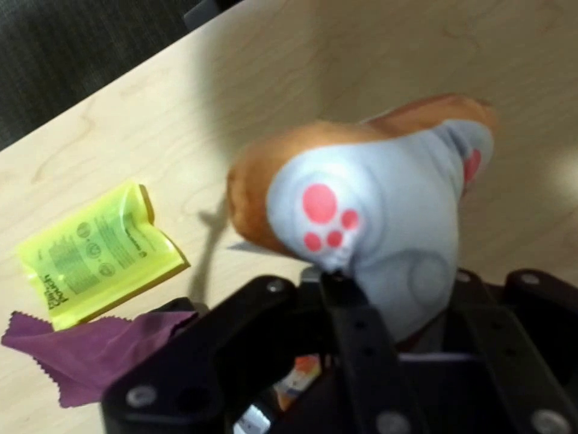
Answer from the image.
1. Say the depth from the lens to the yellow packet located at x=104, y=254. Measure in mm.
263 mm
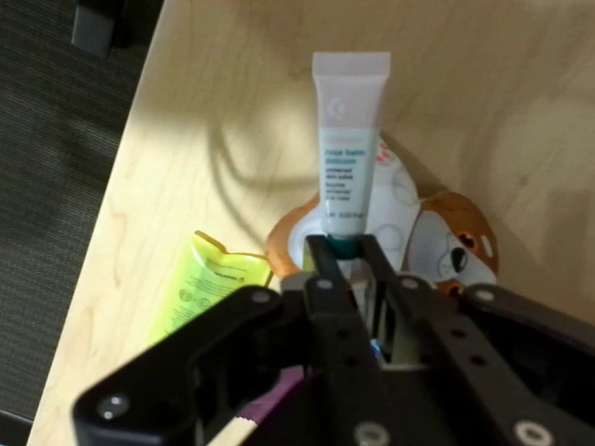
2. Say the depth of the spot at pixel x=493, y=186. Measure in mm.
293 mm
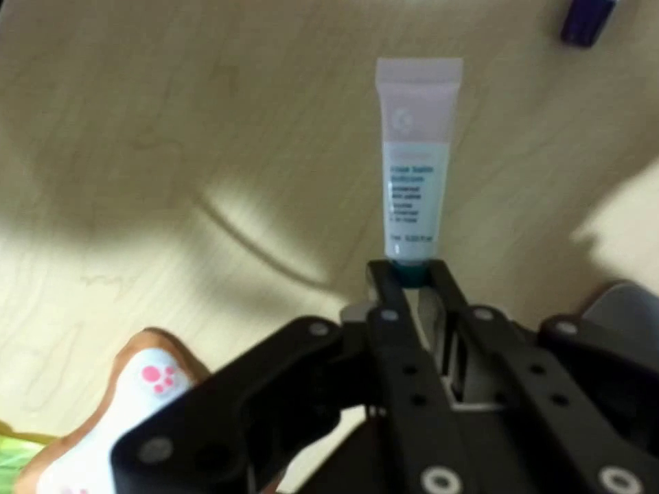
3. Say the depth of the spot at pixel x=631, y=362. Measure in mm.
109 mm
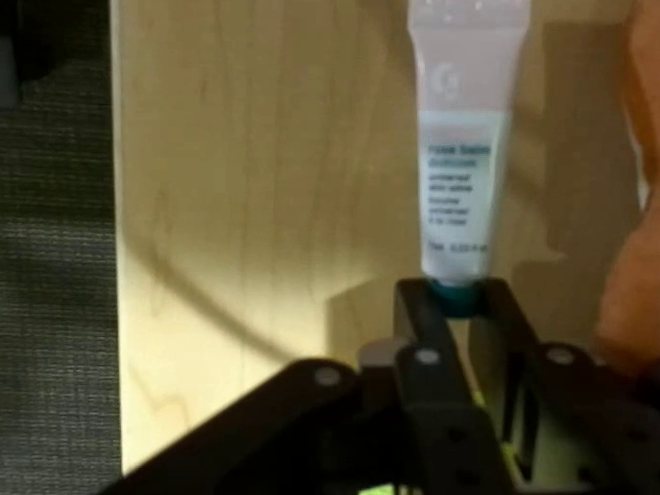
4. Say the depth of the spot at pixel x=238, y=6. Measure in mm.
174 mm
